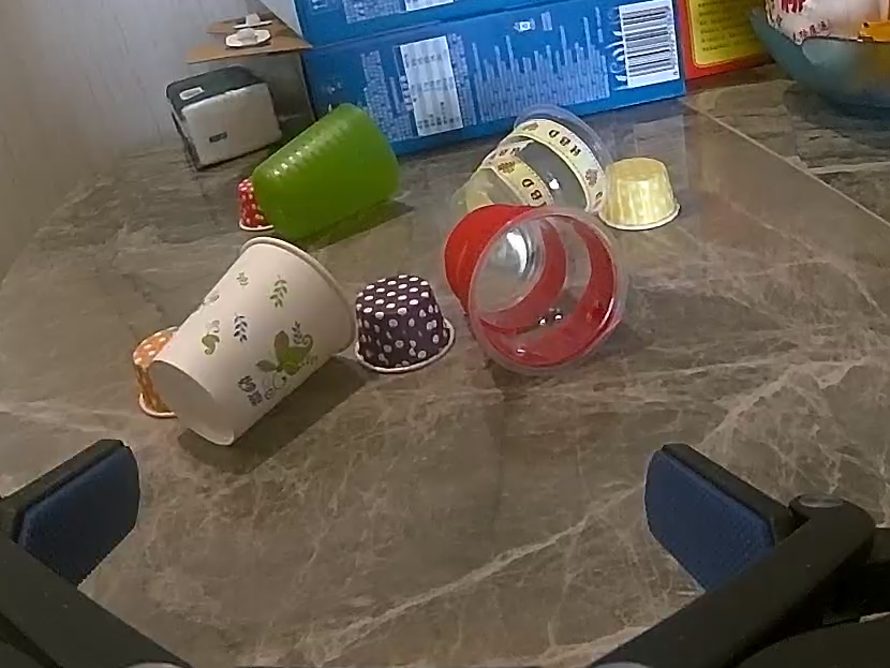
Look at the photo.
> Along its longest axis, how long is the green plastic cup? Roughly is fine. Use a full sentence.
The longest side of the green plastic cup is approximately 95 mm.
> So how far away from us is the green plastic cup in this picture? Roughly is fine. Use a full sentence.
The estimated depth of the green plastic cup from the camera is 532 mm.
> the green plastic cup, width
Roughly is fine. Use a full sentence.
The breadth of the green plastic cup is about 65 mm.
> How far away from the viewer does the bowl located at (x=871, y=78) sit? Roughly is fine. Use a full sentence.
The bowl located at (x=871, y=78) sits 471 mm from the camera.
